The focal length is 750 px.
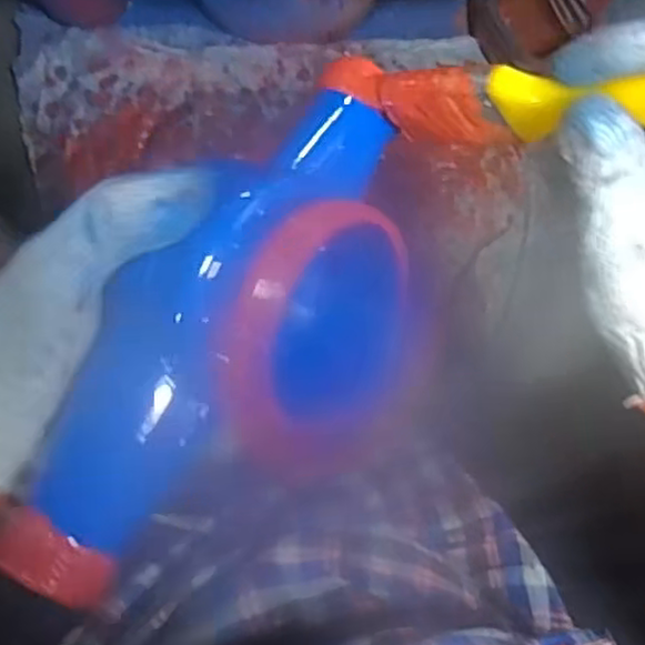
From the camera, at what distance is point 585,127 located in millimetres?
229

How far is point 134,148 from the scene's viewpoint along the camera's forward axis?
28.10 inches

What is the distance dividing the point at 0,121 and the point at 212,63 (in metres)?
0.208

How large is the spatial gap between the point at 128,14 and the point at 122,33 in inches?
0.76

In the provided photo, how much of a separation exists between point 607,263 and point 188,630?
0.252m

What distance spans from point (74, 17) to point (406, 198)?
1.129ft

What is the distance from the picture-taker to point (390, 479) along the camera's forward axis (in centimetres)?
47.4

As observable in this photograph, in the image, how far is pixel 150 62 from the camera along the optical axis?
707 mm

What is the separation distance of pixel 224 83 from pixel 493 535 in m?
0.489

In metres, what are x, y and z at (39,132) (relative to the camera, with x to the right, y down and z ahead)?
(-0.255, -0.177, 0.726)

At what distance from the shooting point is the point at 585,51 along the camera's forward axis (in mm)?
228

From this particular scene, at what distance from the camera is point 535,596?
0.382 m

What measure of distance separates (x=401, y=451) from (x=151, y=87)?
431mm

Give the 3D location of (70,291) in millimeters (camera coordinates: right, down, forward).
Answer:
(-78, -11, 253)

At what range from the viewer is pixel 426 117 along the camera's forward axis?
28.4 cm

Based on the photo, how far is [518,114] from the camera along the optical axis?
25.7 cm

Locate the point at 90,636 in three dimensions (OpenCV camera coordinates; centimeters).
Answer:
(-11.2, 15.5, 40.0)

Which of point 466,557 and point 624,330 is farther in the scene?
point 466,557

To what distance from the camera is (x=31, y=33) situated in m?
0.713
